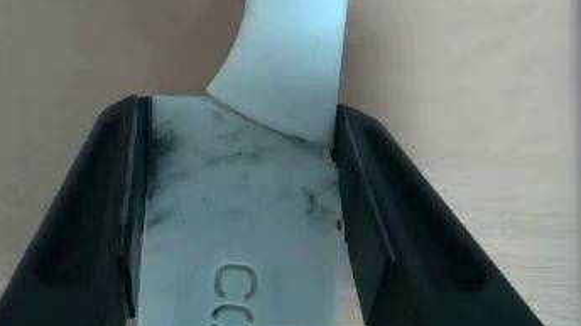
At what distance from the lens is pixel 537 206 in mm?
171

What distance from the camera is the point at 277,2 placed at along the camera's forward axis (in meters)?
0.120

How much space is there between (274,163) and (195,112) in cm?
2.1

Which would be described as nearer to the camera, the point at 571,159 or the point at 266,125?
the point at 266,125

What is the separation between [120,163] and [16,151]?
0.067 meters

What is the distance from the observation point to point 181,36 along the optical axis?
6.10 inches

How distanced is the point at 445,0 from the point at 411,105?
0.033 m

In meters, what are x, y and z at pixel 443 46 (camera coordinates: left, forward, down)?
(-0.043, 0.165, -0.034)

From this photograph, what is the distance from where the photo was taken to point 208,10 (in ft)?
0.512

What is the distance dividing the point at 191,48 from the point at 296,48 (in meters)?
0.045

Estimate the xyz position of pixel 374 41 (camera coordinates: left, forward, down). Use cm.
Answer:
(-2.3, 16.3, -3.5)

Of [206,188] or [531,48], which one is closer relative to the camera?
[206,188]

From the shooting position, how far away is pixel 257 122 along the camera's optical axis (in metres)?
0.125

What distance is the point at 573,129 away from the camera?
0.568 feet

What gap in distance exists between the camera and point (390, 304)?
0.311 feet

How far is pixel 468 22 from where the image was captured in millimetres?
167

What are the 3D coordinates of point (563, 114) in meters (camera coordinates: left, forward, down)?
(-0.077, 0.173, -0.015)

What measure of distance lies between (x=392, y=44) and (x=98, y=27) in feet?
0.278

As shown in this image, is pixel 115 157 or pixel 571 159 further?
pixel 571 159

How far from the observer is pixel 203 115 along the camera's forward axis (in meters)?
0.124
